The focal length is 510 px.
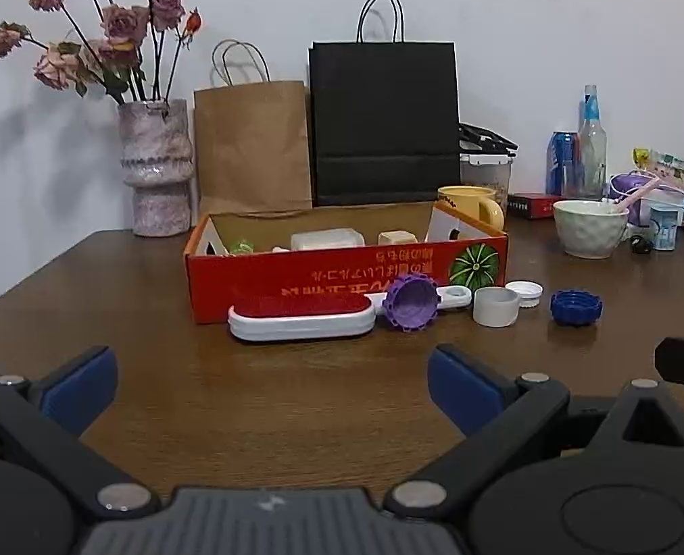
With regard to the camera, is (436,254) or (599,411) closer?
(599,411)

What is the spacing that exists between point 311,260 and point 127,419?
9.06 inches

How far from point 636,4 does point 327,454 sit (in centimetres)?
118.9

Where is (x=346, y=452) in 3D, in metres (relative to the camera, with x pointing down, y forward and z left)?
(0.109, 0.301, -0.005)

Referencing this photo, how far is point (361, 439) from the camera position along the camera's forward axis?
314 millimetres

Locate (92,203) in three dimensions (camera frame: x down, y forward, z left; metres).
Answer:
(-0.144, 0.929, 0.503)

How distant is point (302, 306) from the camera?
457mm

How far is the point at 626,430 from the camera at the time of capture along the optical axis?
7.8cm

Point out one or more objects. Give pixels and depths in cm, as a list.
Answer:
- red cardboard box (345, 279): 49.2 cm
- purple cap (410, 304): 46.7 cm
- white cup-shaped lid (497, 306): 46.6 cm
- red-and-white brush (301, 316): 44.3 cm
- black bag (383, 123): 83.4 cm
- blue cap (576, 307): 45.6 cm

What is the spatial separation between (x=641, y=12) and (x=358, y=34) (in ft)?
2.31

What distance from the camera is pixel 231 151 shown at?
2.856 feet

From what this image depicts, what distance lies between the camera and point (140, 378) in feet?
1.25

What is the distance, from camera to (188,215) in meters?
0.89

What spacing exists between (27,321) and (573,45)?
3.646 feet

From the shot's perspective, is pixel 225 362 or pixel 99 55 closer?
pixel 225 362

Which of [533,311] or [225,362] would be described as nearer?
[225,362]

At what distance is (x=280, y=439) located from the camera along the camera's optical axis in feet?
1.03

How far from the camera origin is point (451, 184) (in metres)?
0.87
